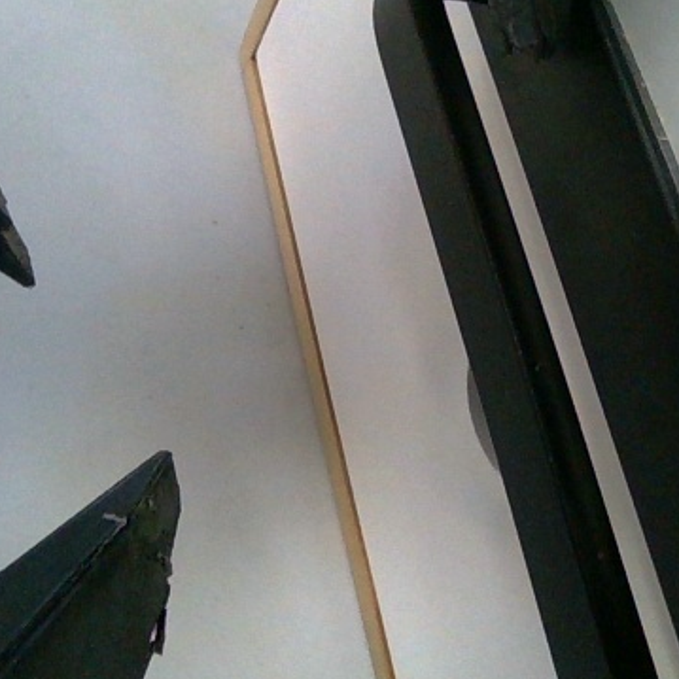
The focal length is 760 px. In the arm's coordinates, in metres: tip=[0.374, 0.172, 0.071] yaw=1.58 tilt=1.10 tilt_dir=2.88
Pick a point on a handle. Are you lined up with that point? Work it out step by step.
Handle: at (471, 320)
Where the gripper would land, going straight down: (189, 606)
Gap right in the picture ≈ 0.000 m
Gap up in the picture ≈ 0.024 m
Picture right, in the arm's axes = (cos(yaw), sin(yaw)) = (cos(1.58), sin(1.58)) = (-0.009, 1.000)
Picture up, in the arm's axes = (-sin(yaw), cos(yaw)) = (-1.000, -0.009)
Move = gap right × picture right + gap up × picture up = 0.000 × (-0.009, 1.000) + 0.024 × (-1.000, -0.009) = (-0.024, 0.000) m
Goal = tip + move = (0.374, 0.172) + (-0.024, 0.000) = (0.350, 0.172) m
Length of the move = √((-0.024)² + 0.000²) = 0.024 m
Lined up (within 0.02 m)? 0.024 ≥ 0.02, so no
